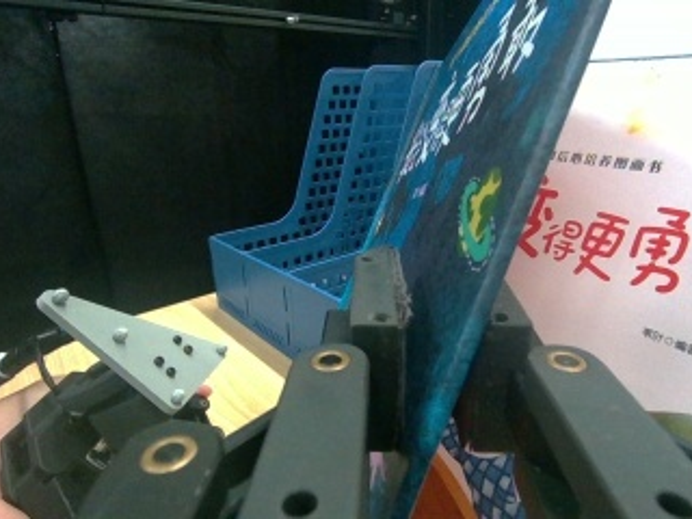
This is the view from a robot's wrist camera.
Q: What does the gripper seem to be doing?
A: It seems to be holding a dark blue book between its jaws, perhaps to put it away or take it out.
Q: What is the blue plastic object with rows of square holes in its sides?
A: A file holder
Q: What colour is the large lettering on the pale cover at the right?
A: The large lettering on the pale cover is red.
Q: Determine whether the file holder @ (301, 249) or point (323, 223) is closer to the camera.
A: file holder @ (301, 249)
